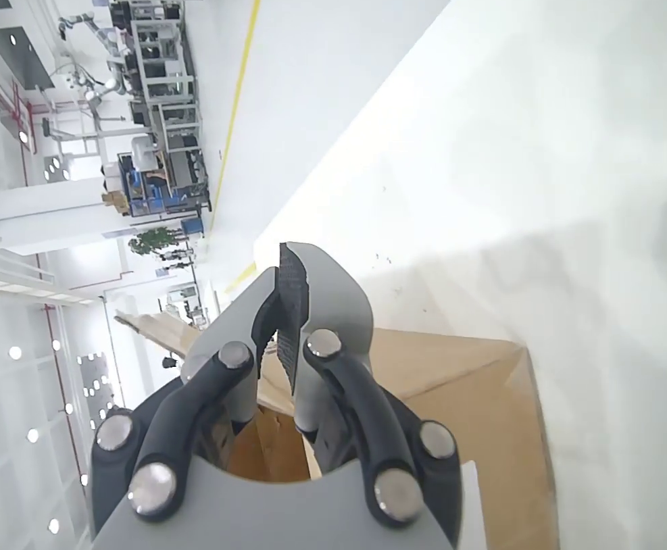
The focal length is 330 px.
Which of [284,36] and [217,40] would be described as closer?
[284,36]

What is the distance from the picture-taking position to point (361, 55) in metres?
1.250

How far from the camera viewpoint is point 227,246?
514.5 cm

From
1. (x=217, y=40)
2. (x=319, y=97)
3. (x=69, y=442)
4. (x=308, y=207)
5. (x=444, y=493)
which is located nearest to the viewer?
(x=444, y=493)

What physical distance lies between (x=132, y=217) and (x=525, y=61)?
6631 mm

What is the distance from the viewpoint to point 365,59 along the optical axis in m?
1.240

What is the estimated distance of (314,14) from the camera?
4.769 feet

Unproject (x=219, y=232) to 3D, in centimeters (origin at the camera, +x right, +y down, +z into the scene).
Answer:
(-202.7, -70.6, 538.9)

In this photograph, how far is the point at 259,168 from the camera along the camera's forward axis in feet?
8.936

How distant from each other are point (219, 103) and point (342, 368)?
417.6cm

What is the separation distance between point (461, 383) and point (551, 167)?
13.4cm

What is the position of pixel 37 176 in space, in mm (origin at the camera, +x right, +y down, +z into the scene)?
(-6149, -2050, 5699)

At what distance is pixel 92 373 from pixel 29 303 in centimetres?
208.2

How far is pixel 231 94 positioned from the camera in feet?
9.795

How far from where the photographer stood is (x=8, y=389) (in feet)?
15.805

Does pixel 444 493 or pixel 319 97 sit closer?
pixel 444 493

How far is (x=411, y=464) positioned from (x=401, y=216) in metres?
0.268

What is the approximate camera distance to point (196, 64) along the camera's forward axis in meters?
4.192

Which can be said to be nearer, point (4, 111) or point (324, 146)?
point (324, 146)

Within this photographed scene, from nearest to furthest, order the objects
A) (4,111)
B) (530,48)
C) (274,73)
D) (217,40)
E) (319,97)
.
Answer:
(530,48) → (319,97) → (274,73) → (217,40) → (4,111)

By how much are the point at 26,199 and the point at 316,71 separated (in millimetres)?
5637

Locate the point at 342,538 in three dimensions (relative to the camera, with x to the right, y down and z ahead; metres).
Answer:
(0.001, 0.046, 0.056)

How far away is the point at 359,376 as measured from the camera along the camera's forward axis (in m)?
0.079
